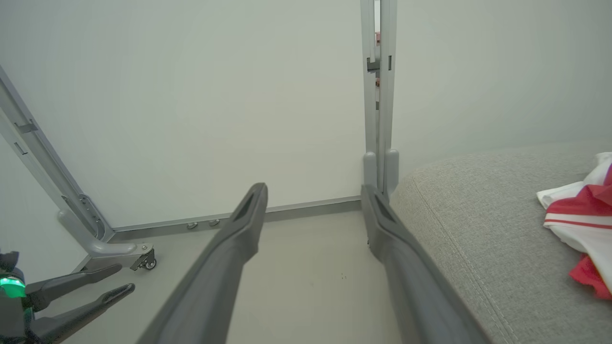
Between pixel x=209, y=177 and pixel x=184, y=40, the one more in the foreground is pixel x=184, y=40.
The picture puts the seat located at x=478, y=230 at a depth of 10.4 inches.
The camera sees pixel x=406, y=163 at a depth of 27.5 inches.
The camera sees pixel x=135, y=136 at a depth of 25.1 inches.
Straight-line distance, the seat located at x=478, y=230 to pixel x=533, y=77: 23.3 inches.
